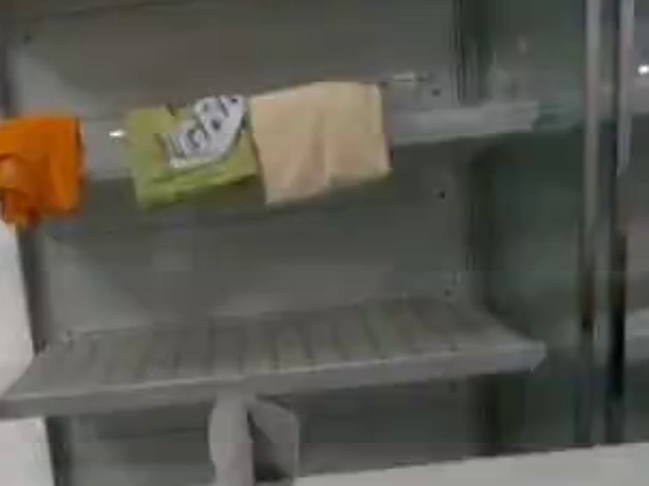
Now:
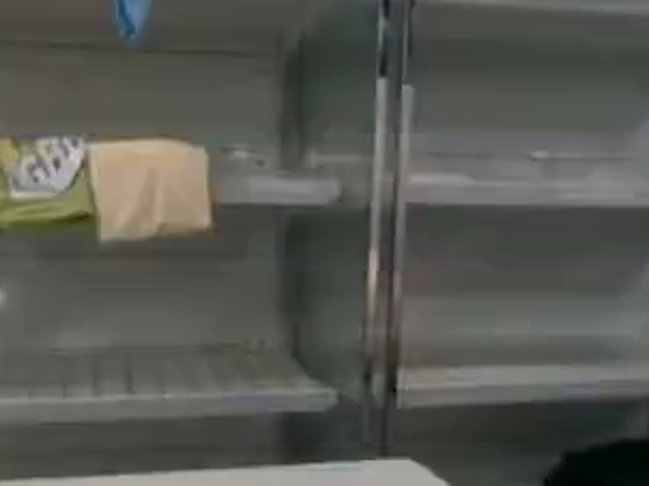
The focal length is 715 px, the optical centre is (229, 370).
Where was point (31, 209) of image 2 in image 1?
[193, 177]
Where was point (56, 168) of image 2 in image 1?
[216, 130]
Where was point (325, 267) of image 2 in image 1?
[523, 203]
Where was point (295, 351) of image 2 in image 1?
[489, 300]
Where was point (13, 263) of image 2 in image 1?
[180, 234]
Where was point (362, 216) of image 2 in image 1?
[568, 138]
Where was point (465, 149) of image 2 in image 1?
out of view
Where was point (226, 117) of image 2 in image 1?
[394, 45]
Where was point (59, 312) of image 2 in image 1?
[229, 280]
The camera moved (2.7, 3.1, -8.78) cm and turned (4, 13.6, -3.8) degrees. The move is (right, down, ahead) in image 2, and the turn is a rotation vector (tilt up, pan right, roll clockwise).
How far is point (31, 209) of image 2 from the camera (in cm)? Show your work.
In image 1: (193, 177)
Lens distortion: small
With the camera's turn undone = (193, 177) rotated by (-4, -13.6, 3.8) degrees = (31, 216)
Disparity in y = 216 − 209 = 7 px, too small to triangulate
Depth ≈ 111.7 cm
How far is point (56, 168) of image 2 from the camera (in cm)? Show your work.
In image 1: (216, 130)
Lens distortion: small
With the camera's turn undone = (216, 130) rotated by (-4, -13.6, 3.8) degrees = (59, 172)
Disparity in y = 172 − 168 = 4 px, too small to triangulate
Depth ≈ 112.8 cm
